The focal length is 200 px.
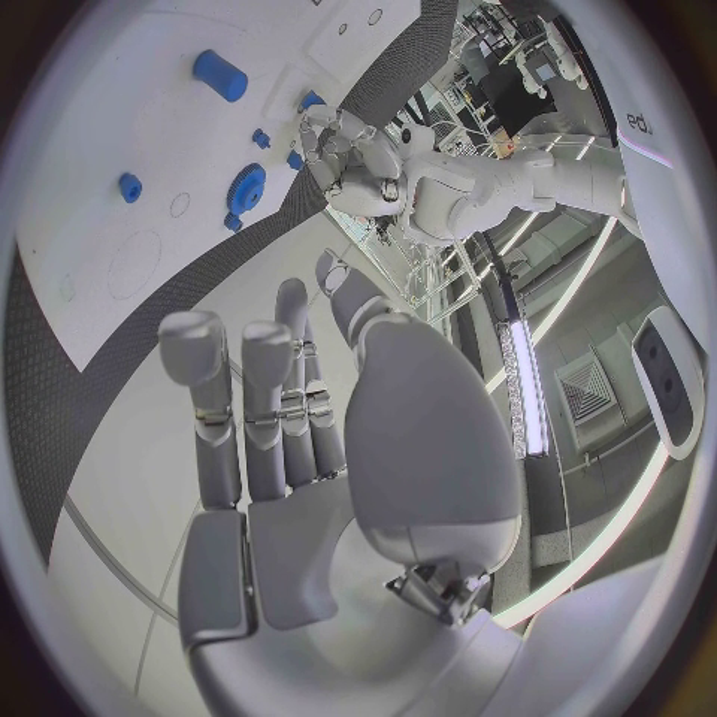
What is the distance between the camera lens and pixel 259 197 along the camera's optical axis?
23.6 cm

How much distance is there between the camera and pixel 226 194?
194 mm

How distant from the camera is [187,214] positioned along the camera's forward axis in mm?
153

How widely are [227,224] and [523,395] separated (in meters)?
0.816

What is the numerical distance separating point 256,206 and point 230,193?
102 mm

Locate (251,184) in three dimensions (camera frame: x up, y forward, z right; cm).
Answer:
(18.1, 20.6, -12.9)

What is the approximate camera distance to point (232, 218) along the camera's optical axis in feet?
0.749

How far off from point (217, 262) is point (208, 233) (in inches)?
3.99

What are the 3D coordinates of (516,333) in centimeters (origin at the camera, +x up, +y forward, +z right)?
(6.9, 56.0, 56.6)

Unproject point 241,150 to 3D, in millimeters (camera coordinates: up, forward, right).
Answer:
(185, 158, -122)

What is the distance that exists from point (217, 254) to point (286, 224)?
28.1 centimetres

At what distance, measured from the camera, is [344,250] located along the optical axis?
4.406 feet

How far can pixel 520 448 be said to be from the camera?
0.469 meters

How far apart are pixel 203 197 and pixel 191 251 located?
73 millimetres

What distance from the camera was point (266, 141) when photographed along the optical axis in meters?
0.165

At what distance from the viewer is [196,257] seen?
0.225 meters

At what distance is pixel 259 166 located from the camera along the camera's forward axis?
20.4cm
